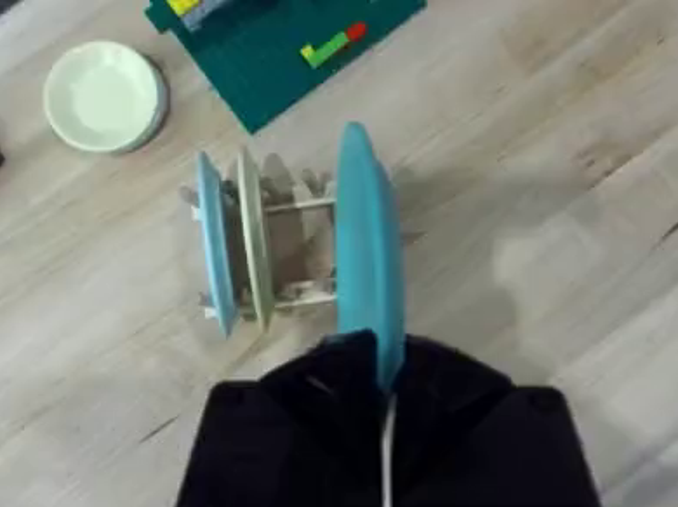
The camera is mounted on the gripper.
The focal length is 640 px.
Measured across, the small white dish near x=106, y=96 comes to 8.6cm.
